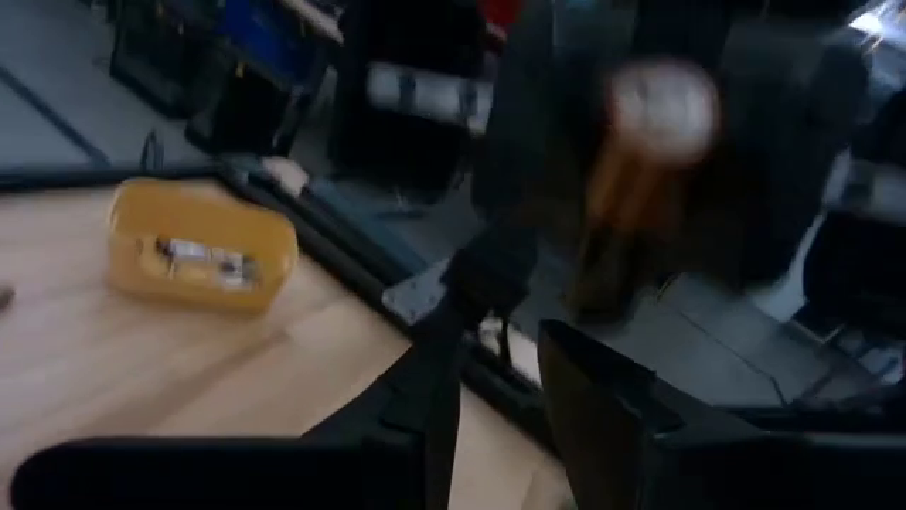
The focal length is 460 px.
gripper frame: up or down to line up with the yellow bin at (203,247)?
down
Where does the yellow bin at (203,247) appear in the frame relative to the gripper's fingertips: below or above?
above
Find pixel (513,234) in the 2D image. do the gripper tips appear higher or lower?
lower
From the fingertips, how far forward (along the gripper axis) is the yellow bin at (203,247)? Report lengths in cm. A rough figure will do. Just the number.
34
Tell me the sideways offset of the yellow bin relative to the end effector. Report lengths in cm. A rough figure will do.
left 27
